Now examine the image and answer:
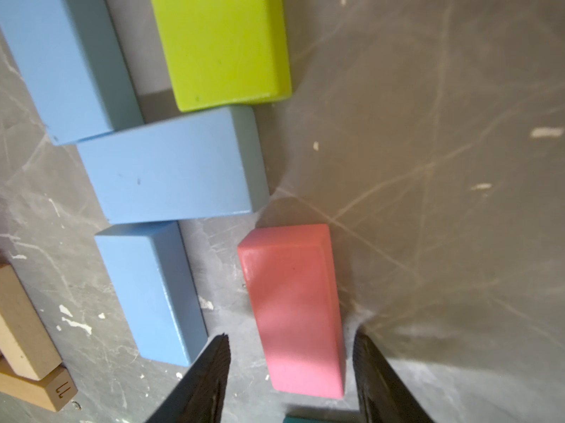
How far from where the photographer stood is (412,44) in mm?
60

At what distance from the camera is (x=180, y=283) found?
0.102 meters

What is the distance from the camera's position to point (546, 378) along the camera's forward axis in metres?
0.079

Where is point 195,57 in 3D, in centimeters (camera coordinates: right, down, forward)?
(-2.2, -3.7, 6.2)

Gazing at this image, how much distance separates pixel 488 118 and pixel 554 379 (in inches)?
3.39

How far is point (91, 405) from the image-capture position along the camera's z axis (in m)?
0.179

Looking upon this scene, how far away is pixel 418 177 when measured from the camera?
70mm

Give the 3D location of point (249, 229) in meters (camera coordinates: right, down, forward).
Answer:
(-0.013, 0.006, 0.092)

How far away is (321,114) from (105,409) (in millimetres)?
239

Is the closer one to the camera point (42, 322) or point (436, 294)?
point (436, 294)

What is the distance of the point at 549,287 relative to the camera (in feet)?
0.228

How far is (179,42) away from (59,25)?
0.133 feet

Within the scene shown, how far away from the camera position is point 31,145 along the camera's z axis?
0.108m

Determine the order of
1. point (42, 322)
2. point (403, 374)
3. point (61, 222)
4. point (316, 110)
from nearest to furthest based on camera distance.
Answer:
point (316, 110)
point (403, 374)
point (61, 222)
point (42, 322)

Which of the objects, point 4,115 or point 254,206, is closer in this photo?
point 254,206

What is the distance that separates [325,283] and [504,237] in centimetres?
5.3

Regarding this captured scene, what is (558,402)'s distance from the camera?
0.080 m

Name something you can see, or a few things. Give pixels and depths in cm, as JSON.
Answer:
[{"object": "pink block", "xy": [290, 293], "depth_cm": 7.7}, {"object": "blue blocks", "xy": [167, 169], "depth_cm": 7.6}]
